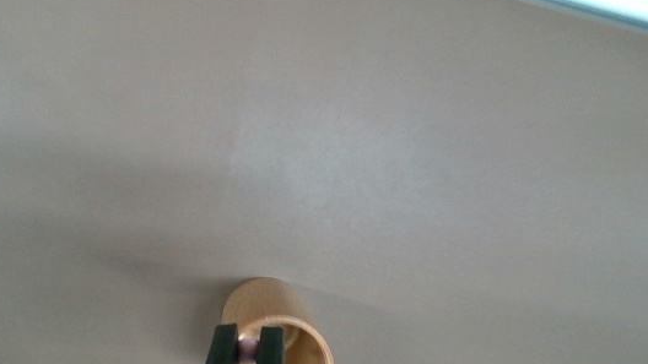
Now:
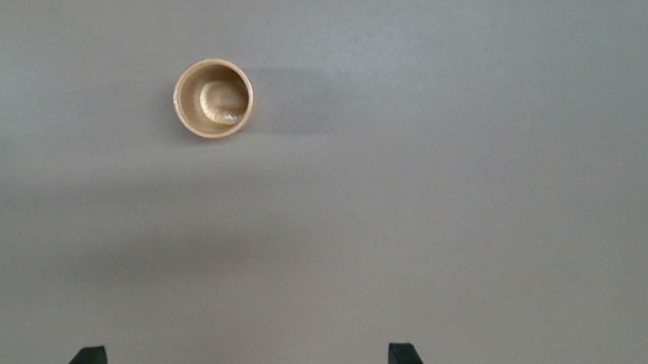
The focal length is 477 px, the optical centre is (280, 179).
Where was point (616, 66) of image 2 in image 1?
out of view
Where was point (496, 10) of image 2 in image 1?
[609, 299]
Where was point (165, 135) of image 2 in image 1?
[163, 343]
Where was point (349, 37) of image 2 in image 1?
[435, 283]
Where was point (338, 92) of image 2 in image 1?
[403, 347]
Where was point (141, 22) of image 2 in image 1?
[180, 190]
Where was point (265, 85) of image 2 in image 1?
[316, 314]
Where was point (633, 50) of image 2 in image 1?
out of view
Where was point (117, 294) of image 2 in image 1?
out of view
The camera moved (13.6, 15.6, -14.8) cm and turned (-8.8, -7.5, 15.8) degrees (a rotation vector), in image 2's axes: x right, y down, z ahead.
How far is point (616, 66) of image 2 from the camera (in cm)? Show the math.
Match in image 1: out of view, so can't triangulate
Depth ~ 58.4 cm
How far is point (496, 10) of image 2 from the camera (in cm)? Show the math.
Match in image 1: (609, 299)
Lens distortion: small
With the camera's turn undone = (609, 299) rotated by (8.8, 7.5, -15.8) degrees = (718, 122)
Parallax in x = 718 - 496 = 222 px
Pixels from centre = 718 - 280 = 438 px
Depth = (focal length * move right - pixels from centre * move ahead) / parallax = (477 * 13.6 - 438 * (-14.8)) / 222 = (6487.2 - (-6482.4)) / 222 = 12969.6 / 222 = 58.4 cm
